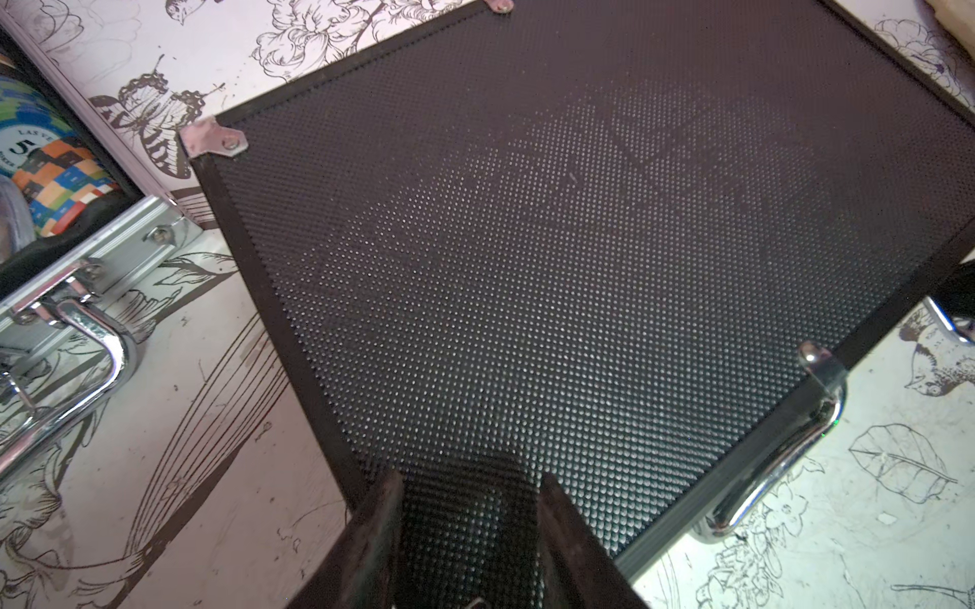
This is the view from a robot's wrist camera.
What's the approach-axis offset to the handle at [69, 409] from the fingertips? Give it in cm. Digits only. 5.1
How far laterally do the gripper fingers have to travel to be aligned with the handle at [69, 409]? Give it in cm. 17.7 to the left
